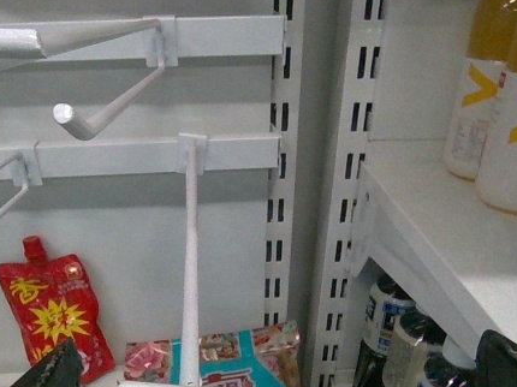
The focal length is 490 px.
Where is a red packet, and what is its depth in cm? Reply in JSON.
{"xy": [48, 291], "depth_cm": 50.2}
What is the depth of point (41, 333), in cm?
51.3
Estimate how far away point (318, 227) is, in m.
0.548
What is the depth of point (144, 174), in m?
0.462
